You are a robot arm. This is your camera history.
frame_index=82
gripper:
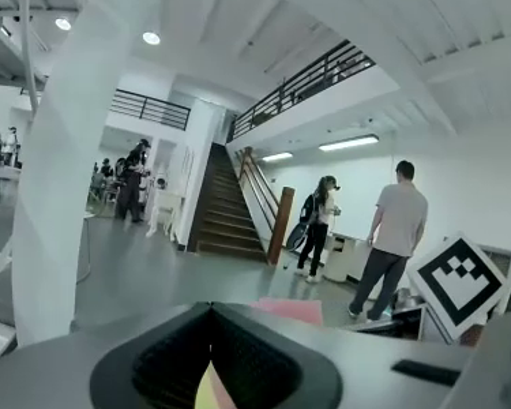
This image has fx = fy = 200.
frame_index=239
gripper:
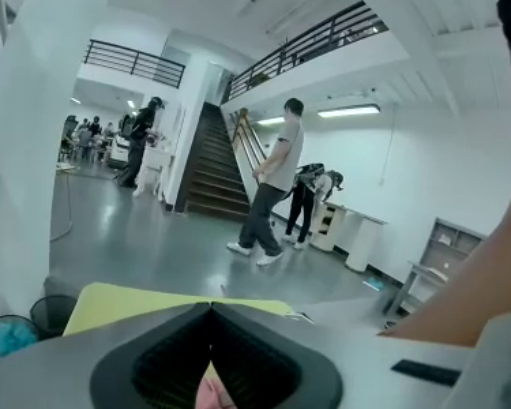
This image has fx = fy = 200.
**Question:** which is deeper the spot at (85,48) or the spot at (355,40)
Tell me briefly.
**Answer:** I think the spot at (355,40).

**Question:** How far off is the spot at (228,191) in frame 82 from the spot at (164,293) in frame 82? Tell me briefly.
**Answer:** Roughly 10.1 ft.

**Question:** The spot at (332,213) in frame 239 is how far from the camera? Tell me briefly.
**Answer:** Its depth is about 10.6 ft.

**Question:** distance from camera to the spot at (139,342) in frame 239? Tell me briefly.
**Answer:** Close to 0.2 ft.

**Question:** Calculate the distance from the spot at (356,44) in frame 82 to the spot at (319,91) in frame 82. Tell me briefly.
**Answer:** About 6.1 ft.

